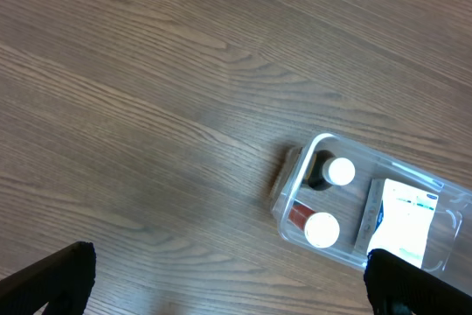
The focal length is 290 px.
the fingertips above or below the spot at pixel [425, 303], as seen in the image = above
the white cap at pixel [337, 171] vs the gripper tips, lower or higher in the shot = higher
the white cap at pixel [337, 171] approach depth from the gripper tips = 19 cm
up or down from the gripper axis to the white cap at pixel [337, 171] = down
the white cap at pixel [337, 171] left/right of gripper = right
